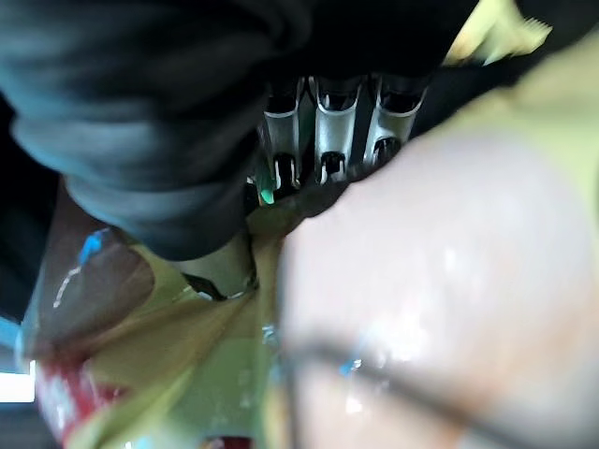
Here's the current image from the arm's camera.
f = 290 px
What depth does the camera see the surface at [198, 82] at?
5.0 cm
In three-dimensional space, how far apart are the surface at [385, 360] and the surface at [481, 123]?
8.6 cm
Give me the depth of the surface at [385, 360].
9.0 cm
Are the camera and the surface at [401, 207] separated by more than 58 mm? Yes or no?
yes
